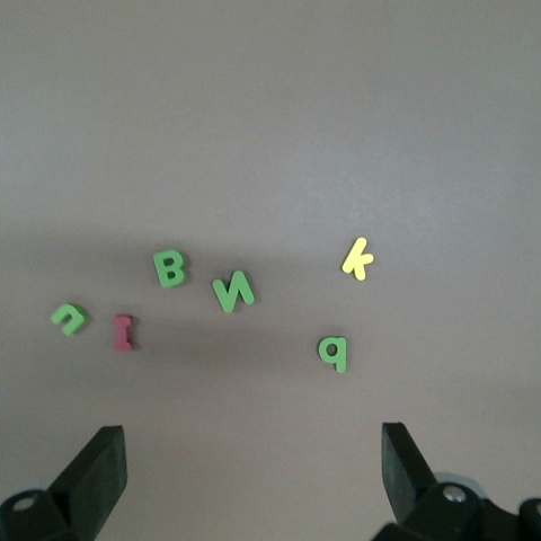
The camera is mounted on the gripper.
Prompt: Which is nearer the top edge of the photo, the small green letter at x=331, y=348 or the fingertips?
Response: The small green letter at x=331, y=348.

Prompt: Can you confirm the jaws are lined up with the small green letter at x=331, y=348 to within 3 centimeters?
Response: No.

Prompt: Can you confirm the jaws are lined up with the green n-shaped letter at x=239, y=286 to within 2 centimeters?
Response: No.

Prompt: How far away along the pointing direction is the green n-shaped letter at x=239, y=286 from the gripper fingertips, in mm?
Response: 227 millimeters.

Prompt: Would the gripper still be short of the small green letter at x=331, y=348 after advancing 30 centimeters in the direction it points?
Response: No.

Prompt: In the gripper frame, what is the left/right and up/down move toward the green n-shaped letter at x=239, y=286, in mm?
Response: 25 millimeters to the left; 21 millimeters up.

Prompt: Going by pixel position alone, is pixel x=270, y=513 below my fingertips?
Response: Yes.

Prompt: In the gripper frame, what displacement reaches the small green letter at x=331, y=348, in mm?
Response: 58 millimeters to the right; 37 millimeters down; 230 millimeters forward.

